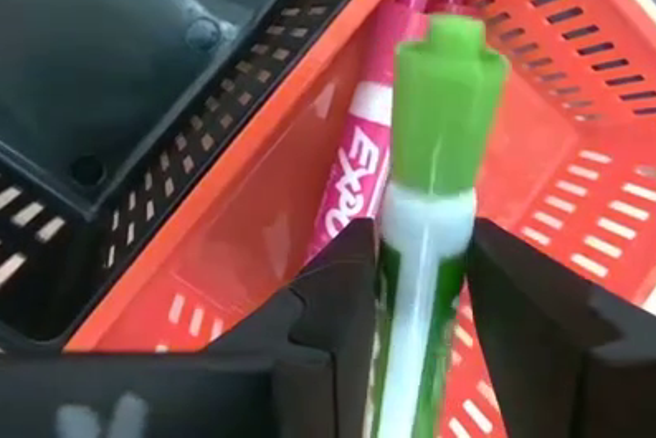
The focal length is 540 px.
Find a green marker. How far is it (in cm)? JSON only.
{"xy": [450, 68], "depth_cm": 8.5}
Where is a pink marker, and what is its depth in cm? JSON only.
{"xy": [357, 172], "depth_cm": 15.3}
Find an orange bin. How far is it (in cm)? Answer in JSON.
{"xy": [618, 146], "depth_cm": 18.1}
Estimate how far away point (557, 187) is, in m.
0.192
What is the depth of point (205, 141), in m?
0.128
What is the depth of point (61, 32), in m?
0.151
